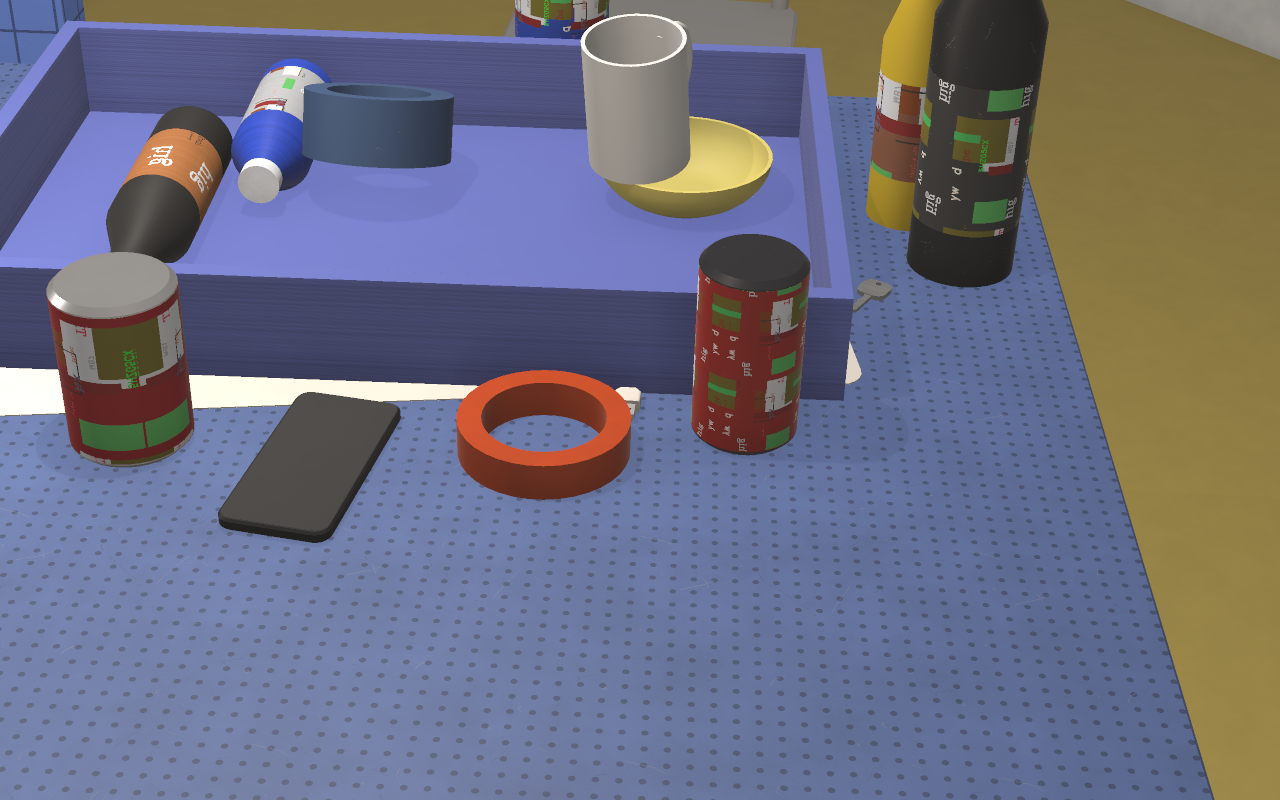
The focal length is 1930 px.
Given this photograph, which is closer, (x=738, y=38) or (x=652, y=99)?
(x=652, y=99)

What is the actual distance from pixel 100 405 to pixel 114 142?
1.498ft

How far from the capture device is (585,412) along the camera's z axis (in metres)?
1.202

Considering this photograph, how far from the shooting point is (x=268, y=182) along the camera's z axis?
139.8cm

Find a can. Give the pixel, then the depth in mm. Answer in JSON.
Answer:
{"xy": [749, 343], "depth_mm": 1135}

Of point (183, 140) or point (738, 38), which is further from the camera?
point (738, 38)

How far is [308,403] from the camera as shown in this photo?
47.30 inches

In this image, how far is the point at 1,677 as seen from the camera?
994 millimetres

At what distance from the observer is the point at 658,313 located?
1.207 m

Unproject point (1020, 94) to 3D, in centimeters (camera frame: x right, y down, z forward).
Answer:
(25.4, -20.4, 129.3)

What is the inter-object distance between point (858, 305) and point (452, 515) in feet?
1.184

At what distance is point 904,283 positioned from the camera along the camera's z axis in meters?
1.369

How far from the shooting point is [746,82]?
1537 mm

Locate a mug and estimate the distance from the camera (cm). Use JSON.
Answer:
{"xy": [637, 97], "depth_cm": 135.0}

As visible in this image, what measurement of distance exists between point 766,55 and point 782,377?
451 millimetres

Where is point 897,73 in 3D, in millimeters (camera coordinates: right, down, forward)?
(183, -232, 1377)

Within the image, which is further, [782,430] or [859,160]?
[859,160]

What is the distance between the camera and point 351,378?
123.9 centimetres

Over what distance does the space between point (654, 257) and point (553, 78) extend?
0.761 ft
